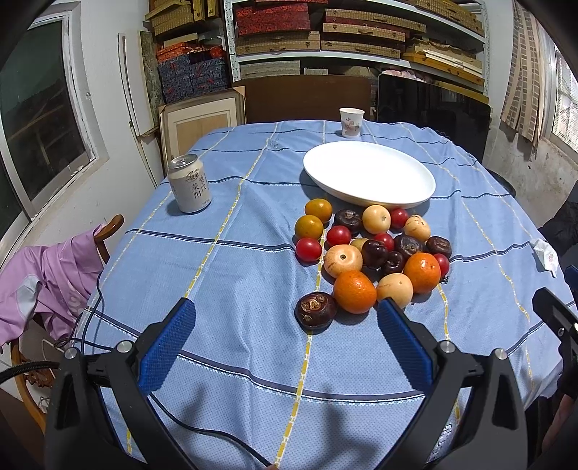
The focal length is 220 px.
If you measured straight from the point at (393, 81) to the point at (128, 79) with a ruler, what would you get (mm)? About 1687 millimetres.
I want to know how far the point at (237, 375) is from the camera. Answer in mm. About 171 millimetres.
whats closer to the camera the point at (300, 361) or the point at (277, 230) The point at (300, 361).
